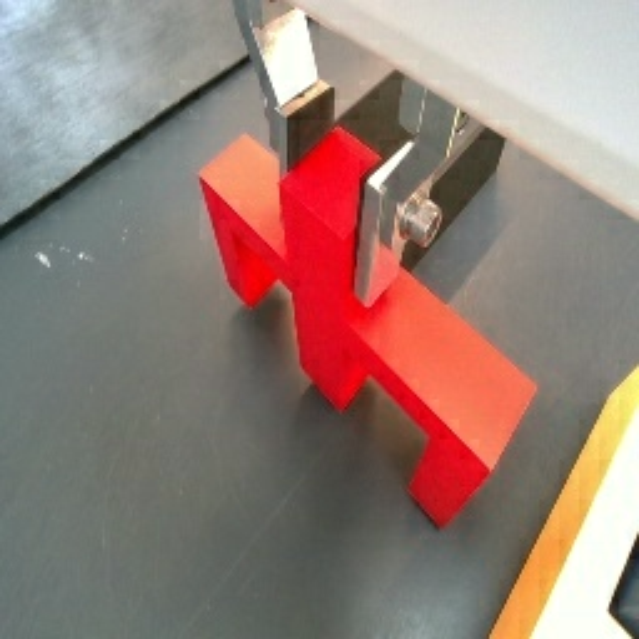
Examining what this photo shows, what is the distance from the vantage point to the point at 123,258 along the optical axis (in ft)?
0.897

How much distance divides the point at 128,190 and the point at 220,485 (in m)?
0.200

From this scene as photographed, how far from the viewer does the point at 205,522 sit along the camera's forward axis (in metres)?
0.192

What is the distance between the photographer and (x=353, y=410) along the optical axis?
21.2 cm

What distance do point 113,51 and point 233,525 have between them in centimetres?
29.8

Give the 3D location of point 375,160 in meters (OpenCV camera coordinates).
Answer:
(0.024, -0.045, 0.145)

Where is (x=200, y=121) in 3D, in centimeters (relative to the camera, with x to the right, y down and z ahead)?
(-9.6, -13.1, 33.8)

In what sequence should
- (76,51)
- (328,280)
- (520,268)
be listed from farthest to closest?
(76,51)
(520,268)
(328,280)

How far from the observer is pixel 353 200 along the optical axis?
138 mm

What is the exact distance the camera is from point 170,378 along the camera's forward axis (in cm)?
22.9

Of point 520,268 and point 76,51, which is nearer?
point 520,268

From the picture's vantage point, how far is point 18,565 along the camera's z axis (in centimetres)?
18.8

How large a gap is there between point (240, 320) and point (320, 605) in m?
0.128

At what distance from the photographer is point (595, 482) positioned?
145 mm

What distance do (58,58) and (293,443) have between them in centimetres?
28.9

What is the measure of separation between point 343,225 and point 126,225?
215mm

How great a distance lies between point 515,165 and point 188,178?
9.80 inches

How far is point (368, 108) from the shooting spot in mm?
275

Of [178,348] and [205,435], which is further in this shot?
[178,348]

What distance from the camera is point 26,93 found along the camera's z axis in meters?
0.291

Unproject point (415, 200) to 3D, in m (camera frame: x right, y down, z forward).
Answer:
(0.031, -0.027, 0.118)

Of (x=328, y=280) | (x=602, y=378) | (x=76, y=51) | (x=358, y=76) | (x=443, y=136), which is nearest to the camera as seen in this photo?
(x=443, y=136)

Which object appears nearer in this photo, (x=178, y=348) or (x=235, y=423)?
(x=235, y=423)
